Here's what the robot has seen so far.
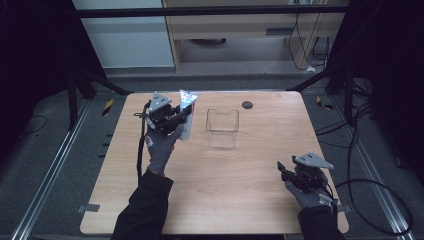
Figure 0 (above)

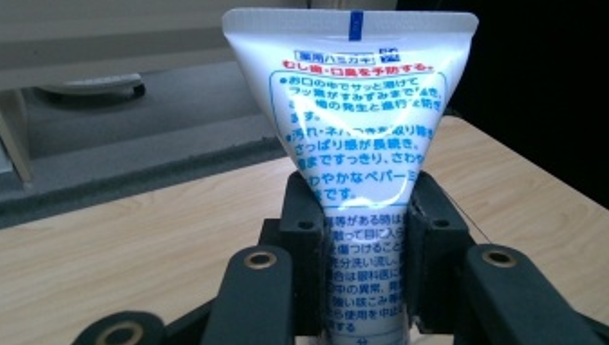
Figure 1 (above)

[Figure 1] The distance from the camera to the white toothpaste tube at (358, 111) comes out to 8.7 cm.
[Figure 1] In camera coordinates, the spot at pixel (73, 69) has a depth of 118.5 cm.
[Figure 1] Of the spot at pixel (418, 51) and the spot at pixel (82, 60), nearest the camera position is the spot at pixel (418, 51).
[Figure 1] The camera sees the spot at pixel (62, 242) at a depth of 37.1 cm.
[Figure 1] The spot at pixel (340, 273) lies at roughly 8.5 cm from the camera.
